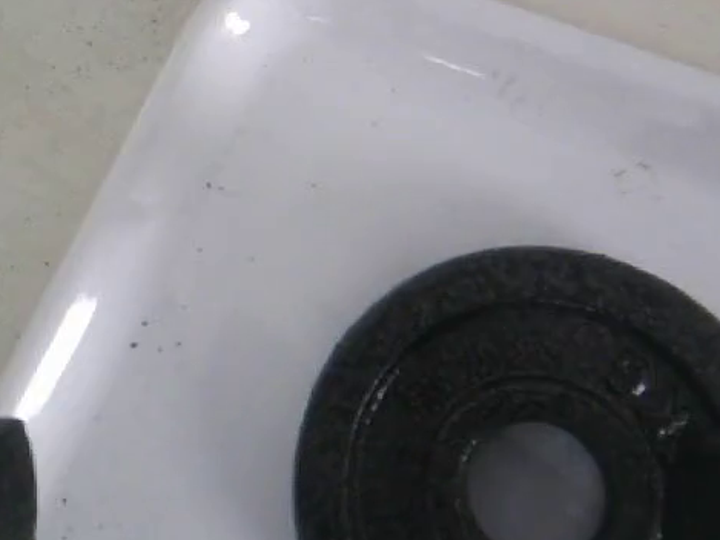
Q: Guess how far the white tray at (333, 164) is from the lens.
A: Approximately 17.2 cm
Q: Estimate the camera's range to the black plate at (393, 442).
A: Approximately 14.1 cm
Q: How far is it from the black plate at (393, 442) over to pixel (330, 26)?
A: Approximately 9.9 cm
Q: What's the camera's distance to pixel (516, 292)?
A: Approximately 14.0 cm
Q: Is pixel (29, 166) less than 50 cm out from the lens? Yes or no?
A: Yes
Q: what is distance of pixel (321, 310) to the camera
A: Approximately 16.5 cm
